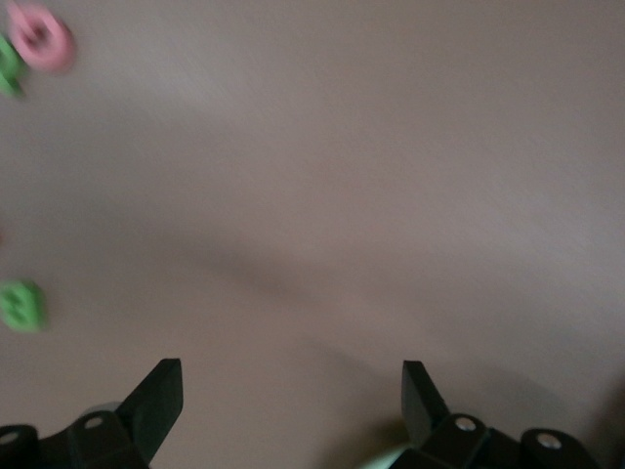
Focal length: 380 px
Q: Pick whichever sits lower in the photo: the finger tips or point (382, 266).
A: The finger tips are lower in the photo.
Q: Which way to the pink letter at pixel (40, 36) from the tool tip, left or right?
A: Left, as far as I can tell.
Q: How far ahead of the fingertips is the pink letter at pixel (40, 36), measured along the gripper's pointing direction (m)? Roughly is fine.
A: 0.09 metres forward.
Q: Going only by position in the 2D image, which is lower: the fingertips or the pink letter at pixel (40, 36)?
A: In the 2D image, the fingertips appear lower than the pink letter at pixel (40, 36).
